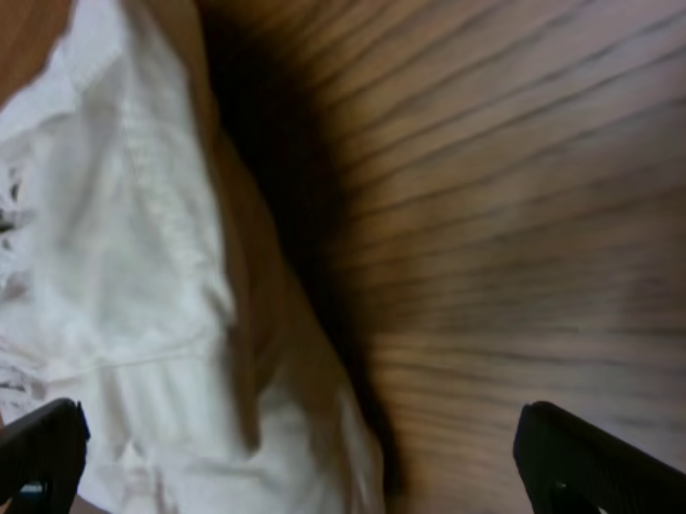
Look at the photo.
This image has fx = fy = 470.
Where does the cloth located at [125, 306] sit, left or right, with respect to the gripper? left
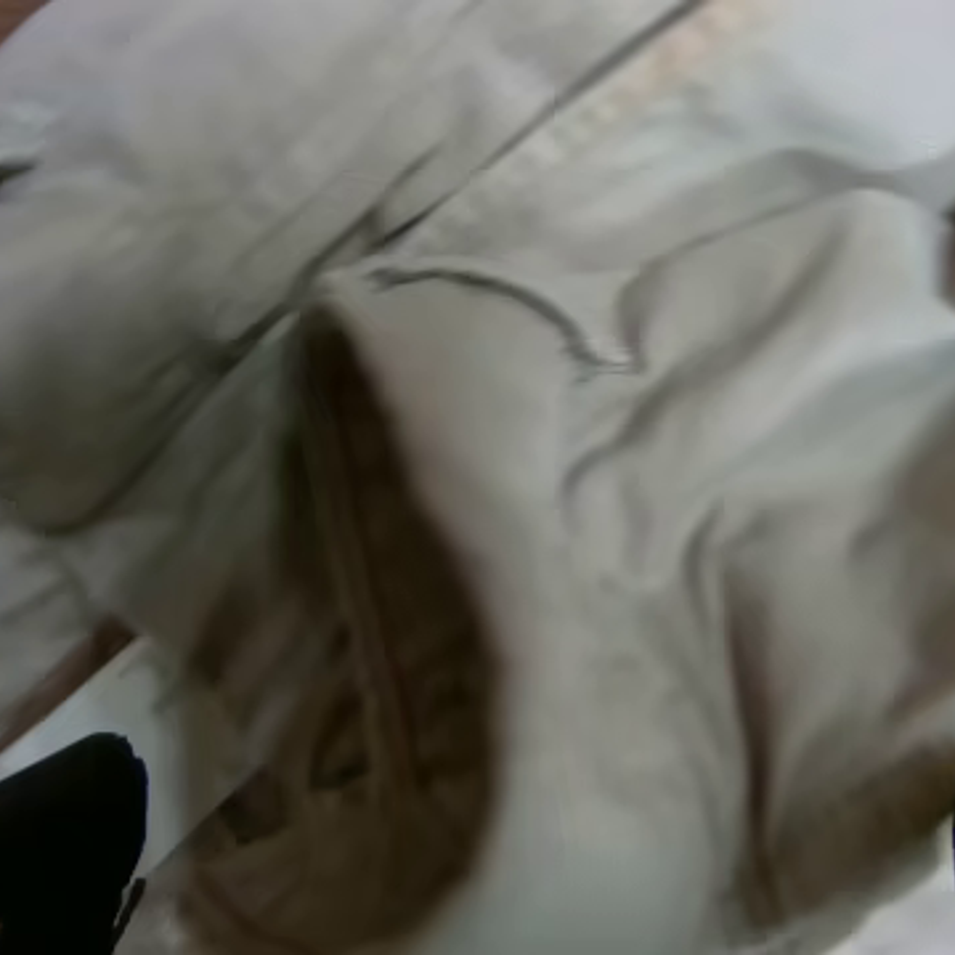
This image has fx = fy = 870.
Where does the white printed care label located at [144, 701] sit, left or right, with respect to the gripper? left
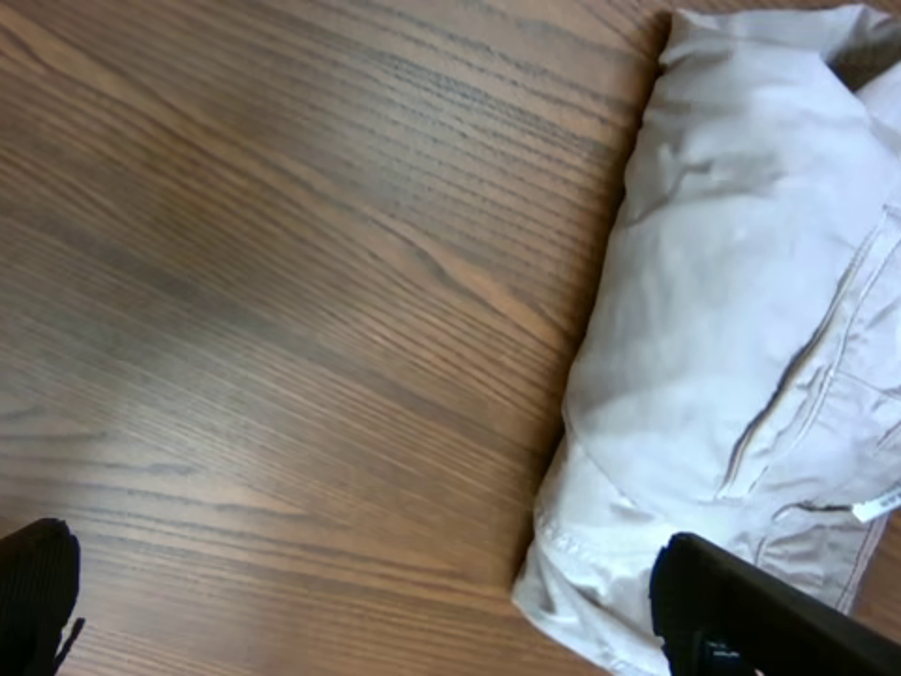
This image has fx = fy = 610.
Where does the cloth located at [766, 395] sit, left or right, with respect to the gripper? right
